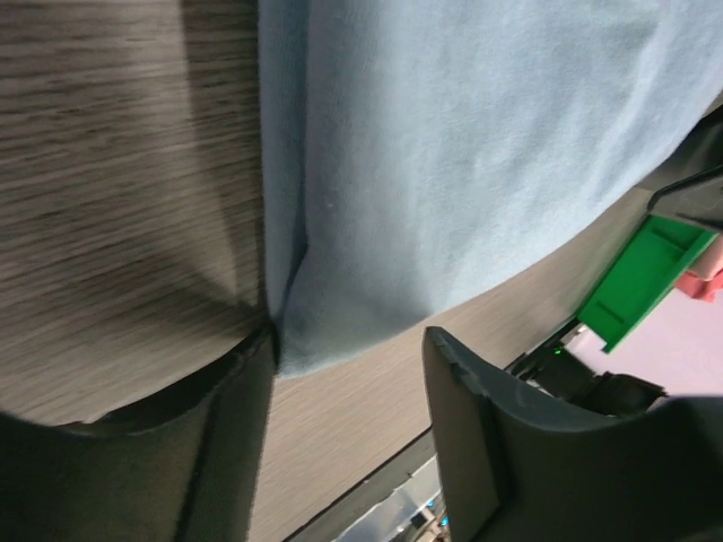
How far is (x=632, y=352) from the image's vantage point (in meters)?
0.822

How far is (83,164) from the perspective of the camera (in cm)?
7.9

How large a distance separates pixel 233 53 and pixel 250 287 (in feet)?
0.215

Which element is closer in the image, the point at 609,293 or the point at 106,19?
the point at 106,19

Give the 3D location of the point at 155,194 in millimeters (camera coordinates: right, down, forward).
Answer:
(-43, -16, 91)

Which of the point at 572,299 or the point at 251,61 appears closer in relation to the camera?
the point at 251,61

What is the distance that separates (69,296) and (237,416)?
44 mm

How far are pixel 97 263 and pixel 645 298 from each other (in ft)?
1.859

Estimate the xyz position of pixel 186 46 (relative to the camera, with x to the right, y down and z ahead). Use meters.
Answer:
(-0.031, -0.040, 0.078)

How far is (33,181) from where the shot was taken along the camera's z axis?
7.5 cm

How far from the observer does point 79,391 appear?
0.112m

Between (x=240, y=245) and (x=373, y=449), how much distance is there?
0.281m

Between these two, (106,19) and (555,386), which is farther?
(555,386)

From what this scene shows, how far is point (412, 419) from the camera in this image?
371mm

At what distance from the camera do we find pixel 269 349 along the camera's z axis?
0.126m

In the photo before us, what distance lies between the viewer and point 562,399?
22.06 inches

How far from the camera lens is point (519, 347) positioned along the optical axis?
48.4 centimetres
